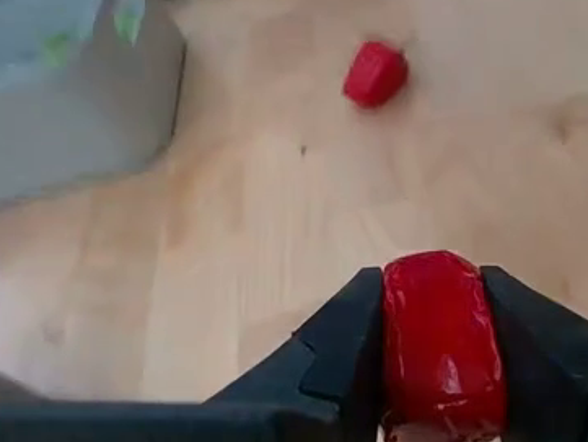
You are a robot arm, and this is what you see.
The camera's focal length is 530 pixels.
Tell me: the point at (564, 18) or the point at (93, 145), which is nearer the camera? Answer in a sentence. Weighing the point at (564, 18) against the point at (93, 145) for camera distance, the nearer is the point at (564, 18).
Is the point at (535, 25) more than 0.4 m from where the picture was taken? no
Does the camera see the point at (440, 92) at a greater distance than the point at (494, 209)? yes
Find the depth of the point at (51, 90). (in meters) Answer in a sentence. The z-distance from the camera to the point at (51, 90) is 0.267 m.
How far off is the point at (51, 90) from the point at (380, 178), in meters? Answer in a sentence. The point at (380, 178) and the point at (51, 90) are 0.160 m apart.
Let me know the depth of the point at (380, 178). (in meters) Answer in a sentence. The point at (380, 178) has a depth from the camera of 0.256 m.
